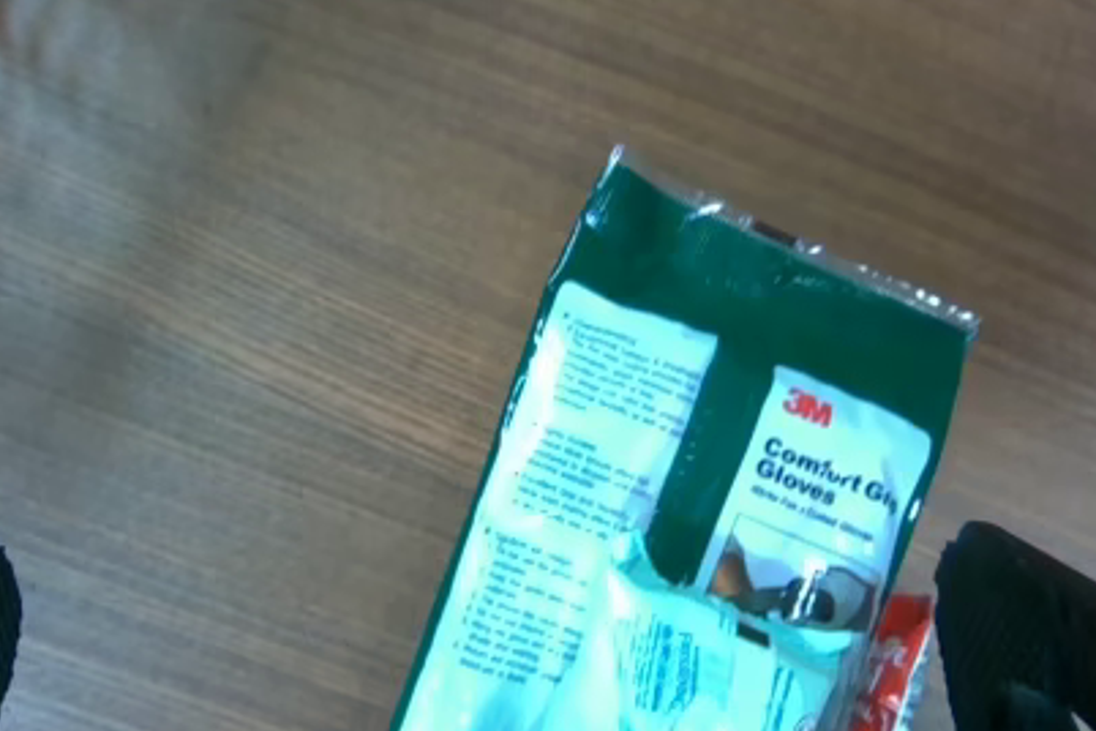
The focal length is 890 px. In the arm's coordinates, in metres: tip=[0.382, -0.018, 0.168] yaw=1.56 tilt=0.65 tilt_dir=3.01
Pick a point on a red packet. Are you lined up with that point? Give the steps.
Red packet: at (892, 691)
Going straight down, the gripper lands at: (423, 488)
Gap right in the image ~ 0.132 m
Gap up in the image ~ -0.054 m
Image right, in the arm's axes = (cos(yaw), sin(yaw)) = (cos(1.56), sin(1.56)) = (0.011, 1.000)
Image up, in the arm's axes = (-sin(yaw), cos(yaw)) = (-1.000, 0.011)
Move = gap right * image right + gap up * image up = 0.132 * (0.011, 1.000) + (-0.054) * (-1.000, 0.011) = (0.055, 0.131) m
Goal = tip + move = (0.382, -0.018) + (0.055, 0.131) = (0.437, 0.113) m
Distance to move = sqrt(0.055**2 + 0.131**2) = 0.142 m
Lined up (within 0.02 m)? 0.142 >= 0.02, so no
